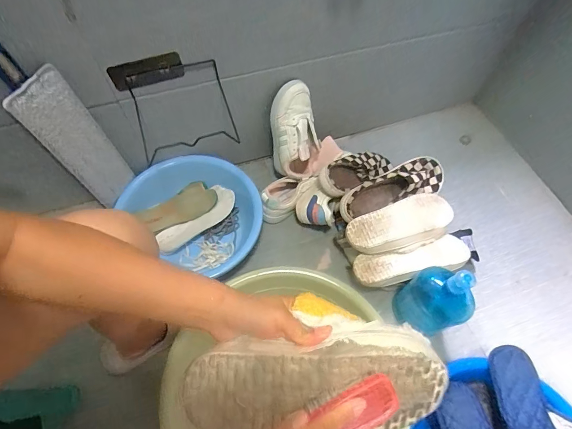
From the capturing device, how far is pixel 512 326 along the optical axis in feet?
2.497

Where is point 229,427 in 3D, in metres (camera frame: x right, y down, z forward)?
(-0.052, 0.199, 0.317)

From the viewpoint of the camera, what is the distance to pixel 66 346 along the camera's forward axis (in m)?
0.662

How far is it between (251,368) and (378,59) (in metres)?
0.759

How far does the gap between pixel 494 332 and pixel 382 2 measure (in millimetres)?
748

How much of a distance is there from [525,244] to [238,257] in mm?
715

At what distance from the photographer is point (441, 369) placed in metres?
0.321

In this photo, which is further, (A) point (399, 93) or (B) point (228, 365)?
(A) point (399, 93)

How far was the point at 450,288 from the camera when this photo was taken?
1.946ft

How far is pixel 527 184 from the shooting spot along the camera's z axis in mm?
934

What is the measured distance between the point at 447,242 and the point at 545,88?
1.844 ft

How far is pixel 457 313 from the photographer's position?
632 millimetres

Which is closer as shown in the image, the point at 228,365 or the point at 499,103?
the point at 228,365

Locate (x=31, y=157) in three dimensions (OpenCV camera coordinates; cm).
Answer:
(-51.9, -11.7, 69.3)

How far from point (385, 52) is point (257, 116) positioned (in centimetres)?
33.6

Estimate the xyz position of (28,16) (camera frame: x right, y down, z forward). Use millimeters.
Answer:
(-431, -331, 568)

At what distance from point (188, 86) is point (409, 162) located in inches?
20.97

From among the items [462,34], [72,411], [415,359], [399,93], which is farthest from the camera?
[399,93]

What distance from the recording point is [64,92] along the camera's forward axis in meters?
0.593

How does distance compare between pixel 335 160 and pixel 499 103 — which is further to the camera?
pixel 499 103

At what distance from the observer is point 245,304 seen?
33.1 centimetres

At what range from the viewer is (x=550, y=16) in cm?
82.2

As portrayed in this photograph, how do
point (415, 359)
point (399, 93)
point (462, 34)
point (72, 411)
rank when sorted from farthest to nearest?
1. point (399, 93)
2. point (462, 34)
3. point (72, 411)
4. point (415, 359)
